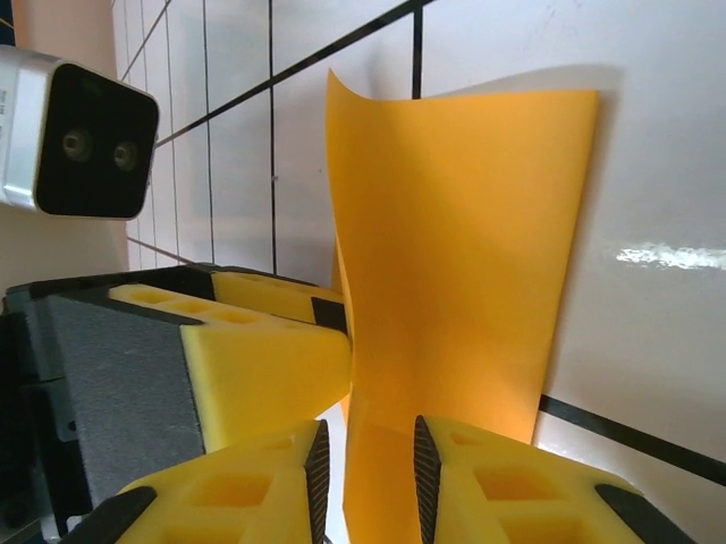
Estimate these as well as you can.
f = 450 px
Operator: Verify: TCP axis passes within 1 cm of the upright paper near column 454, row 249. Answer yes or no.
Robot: No.
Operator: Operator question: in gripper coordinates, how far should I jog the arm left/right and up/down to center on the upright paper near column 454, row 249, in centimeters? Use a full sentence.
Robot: To center the upright paper near column 454, row 249 on the tool axis, the gripper moves 2.2 cm right and 2.7 cm up.
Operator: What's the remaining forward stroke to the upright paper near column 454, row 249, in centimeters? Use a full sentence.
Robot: For the fingertips to be even with the upright paper near column 454, row 249, the arm must advance 3.9 cm.
